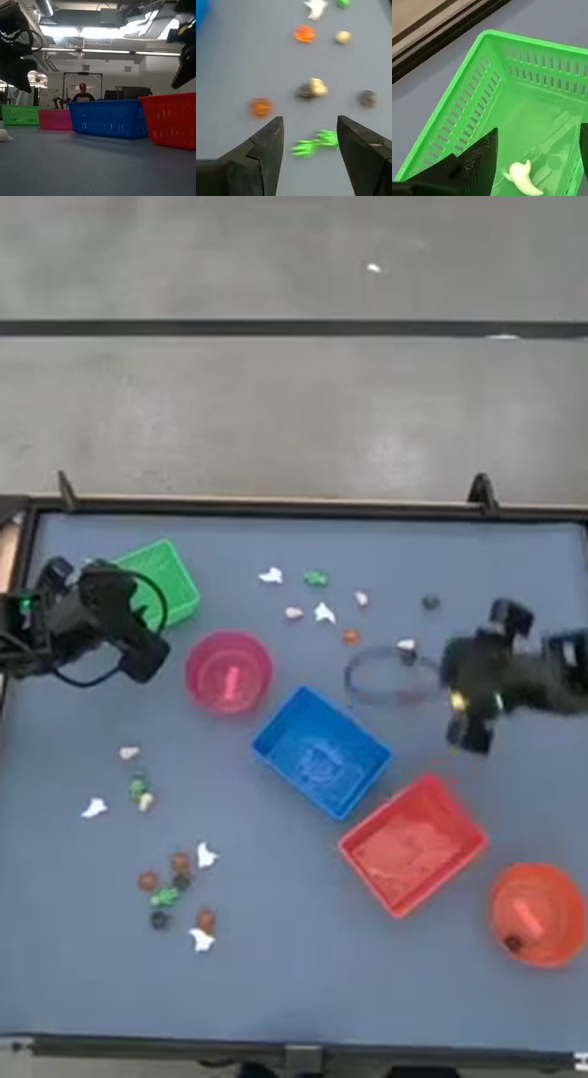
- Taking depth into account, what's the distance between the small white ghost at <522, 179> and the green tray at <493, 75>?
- 3.8 inches
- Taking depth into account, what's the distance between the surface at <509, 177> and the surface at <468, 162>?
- 5.5 inches
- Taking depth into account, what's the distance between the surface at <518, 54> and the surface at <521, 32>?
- 3.0 inches
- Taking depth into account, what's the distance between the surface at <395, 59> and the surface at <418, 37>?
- 1.5 inches
